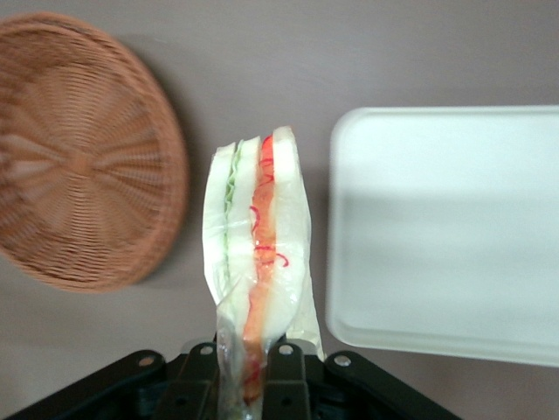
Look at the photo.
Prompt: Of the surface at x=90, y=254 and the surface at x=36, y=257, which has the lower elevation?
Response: The surface at x=90, y=254.

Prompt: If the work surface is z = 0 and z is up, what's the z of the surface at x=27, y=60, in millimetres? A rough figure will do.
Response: 30mm.

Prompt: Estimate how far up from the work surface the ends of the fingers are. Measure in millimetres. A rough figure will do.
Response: 225mm.

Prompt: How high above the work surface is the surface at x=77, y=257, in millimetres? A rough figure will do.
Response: 25mm.

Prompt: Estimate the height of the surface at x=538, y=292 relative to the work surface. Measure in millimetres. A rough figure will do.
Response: 0mm.

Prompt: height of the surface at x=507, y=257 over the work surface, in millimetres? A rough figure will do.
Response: 0mm.

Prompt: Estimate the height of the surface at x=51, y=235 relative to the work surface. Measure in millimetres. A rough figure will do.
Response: 17mm.

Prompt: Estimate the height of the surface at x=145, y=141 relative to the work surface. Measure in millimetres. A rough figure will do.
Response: 16mm.

